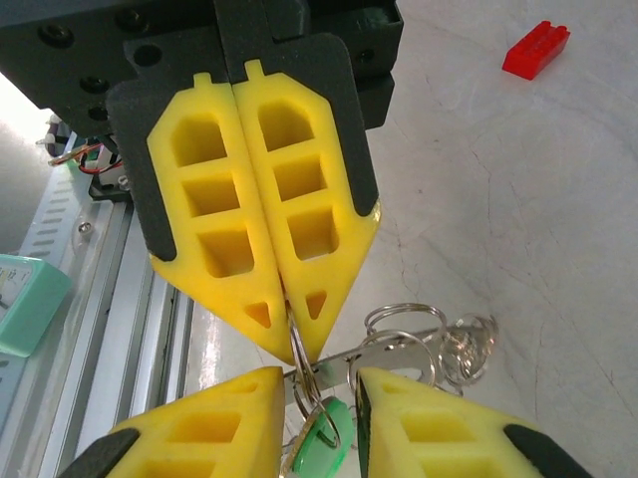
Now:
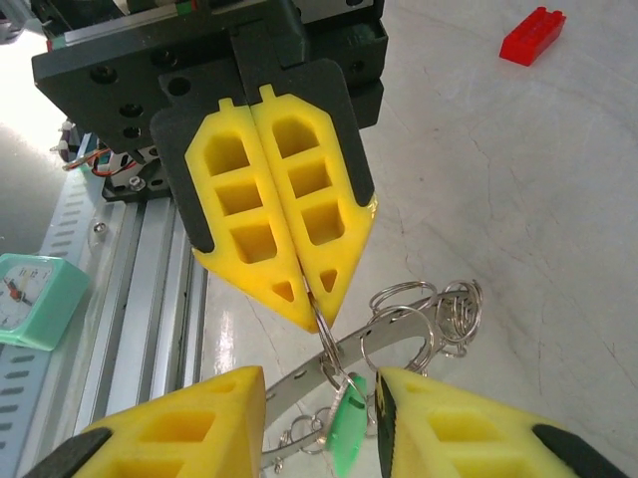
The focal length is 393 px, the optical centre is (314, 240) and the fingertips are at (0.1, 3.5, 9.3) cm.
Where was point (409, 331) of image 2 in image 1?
[405, 362]
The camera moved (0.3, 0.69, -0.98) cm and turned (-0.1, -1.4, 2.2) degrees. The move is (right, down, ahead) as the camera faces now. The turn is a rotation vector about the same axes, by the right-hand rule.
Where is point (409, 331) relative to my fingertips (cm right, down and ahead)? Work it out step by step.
Same point in image 1: (405, 362)
Lens distortion: small
Without the rotation = (405, 362) rotated by (0.1, 1.4, -2.2) degrees = (420, 358)
Parallax in y = 358 - 331 = 27 px
Pixels from centre = 358 - 240 = 118 px
Depth = (focal length * move down - pixels from centre * move ahead) / parallax = (393 * 0.69 - 118 * (-0.98)) / 27 = (271.17 - (-115.64)) / 27 = 386.81 / 27 = 14.3 cm
Right of the camera = (x - centre x) * depth / focal length = (409 - 314) * 14.3 / 393 = 3.5 cm
Down from the camera = (y - centre y) * depth / focal length = (331 - 240) * 14.3 / 393 = 3.3 cm
From the fingertips = (right, down, depth) - fingertips = (3.5, 3.3, 14.3) - (0.1, 3.5, 9.3) = (3.4, -0.2, 5.0) cm
Between the fingers? no
